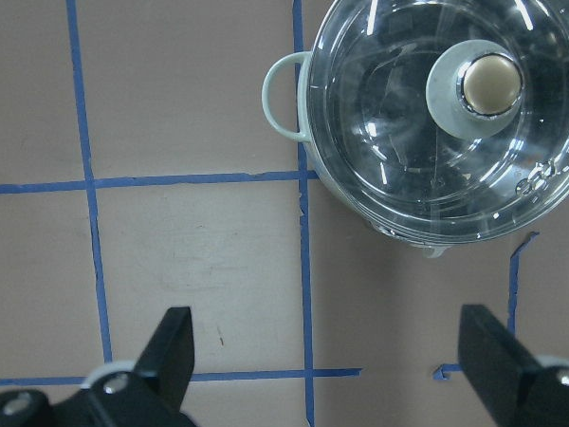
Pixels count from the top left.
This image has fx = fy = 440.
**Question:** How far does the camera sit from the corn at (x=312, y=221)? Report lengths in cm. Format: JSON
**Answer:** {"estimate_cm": null}

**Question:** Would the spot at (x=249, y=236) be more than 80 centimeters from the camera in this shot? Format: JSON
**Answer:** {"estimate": false}

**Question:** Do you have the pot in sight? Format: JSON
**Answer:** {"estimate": true}

